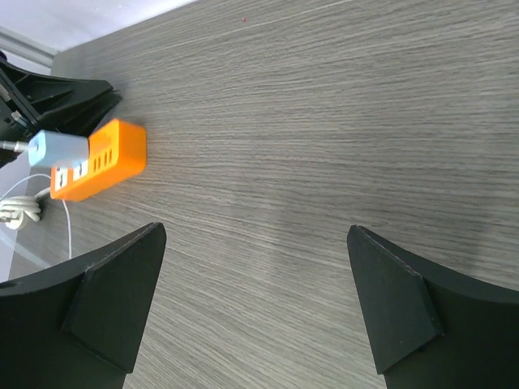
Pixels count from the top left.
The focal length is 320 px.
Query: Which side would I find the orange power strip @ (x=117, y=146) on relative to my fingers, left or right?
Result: left
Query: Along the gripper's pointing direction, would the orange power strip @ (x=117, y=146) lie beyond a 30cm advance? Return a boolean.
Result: false
